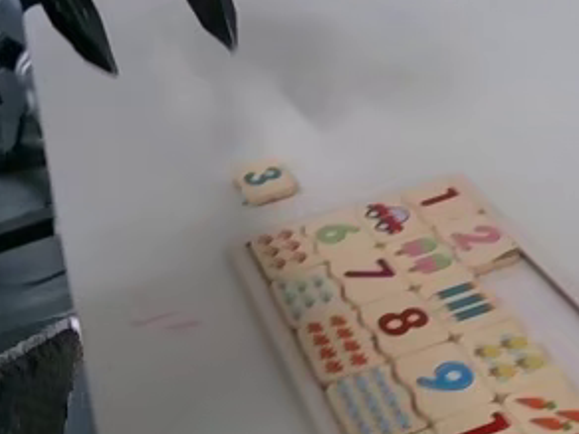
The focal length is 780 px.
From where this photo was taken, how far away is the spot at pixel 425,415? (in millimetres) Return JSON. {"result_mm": 278}
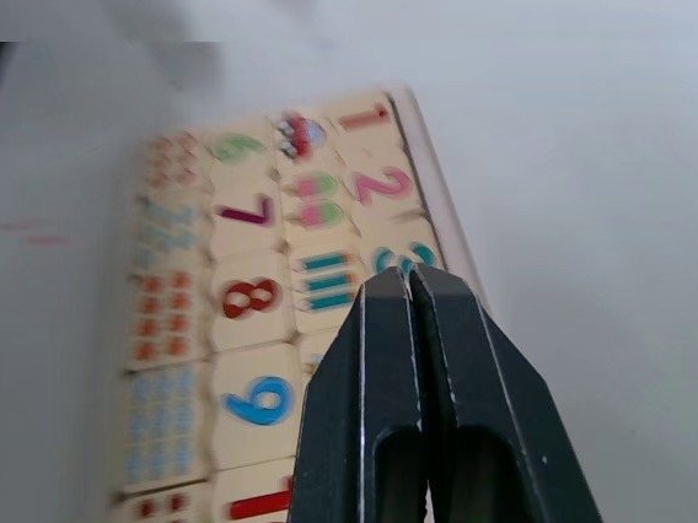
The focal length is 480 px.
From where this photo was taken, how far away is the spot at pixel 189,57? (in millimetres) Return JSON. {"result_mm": 223}
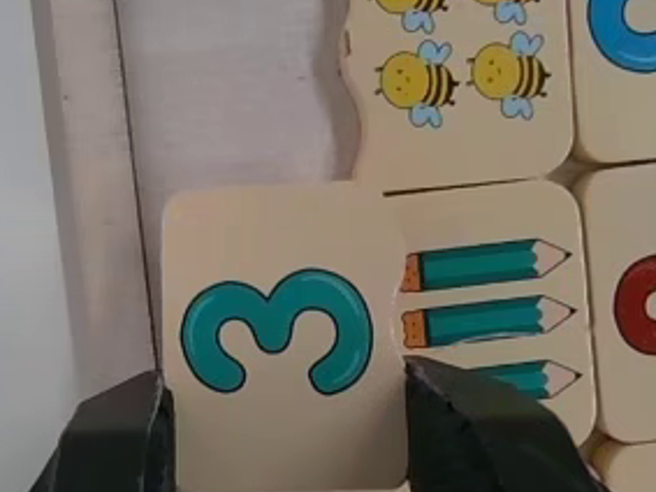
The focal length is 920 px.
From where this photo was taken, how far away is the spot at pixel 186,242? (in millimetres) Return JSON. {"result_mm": 99}
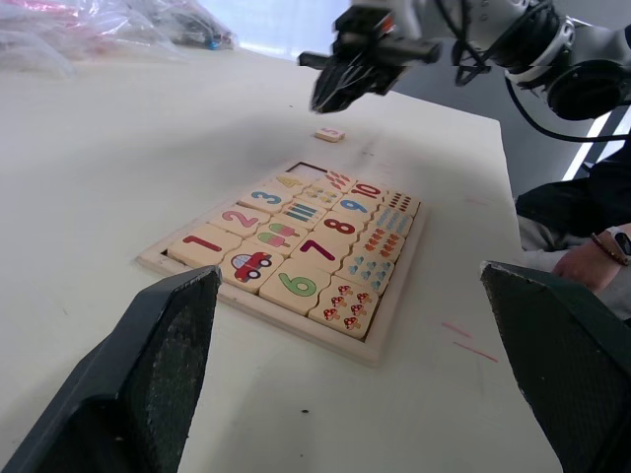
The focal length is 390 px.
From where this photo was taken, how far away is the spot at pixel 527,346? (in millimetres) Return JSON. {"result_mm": 81}
